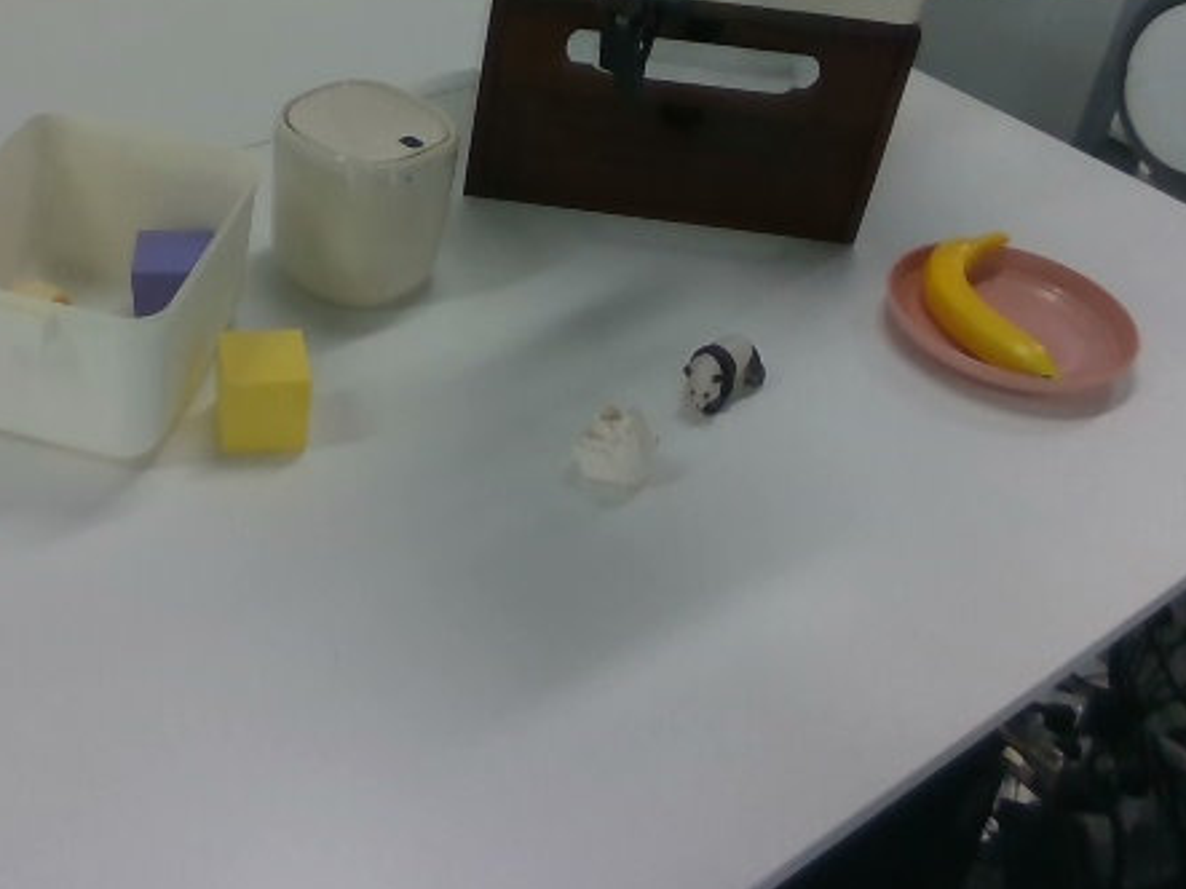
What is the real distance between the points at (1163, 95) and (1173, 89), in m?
0.006
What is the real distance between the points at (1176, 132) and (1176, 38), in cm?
3.6
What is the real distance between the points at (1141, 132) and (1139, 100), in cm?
1.4
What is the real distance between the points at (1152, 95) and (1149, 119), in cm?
1.0
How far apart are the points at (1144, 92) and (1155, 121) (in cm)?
1.3
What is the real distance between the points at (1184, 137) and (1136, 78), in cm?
3.5
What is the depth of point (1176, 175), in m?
0.649
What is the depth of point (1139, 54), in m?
0.652
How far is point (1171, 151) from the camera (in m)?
0.641
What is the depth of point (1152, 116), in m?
0.644
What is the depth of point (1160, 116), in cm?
63.9
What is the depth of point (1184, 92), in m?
0.625
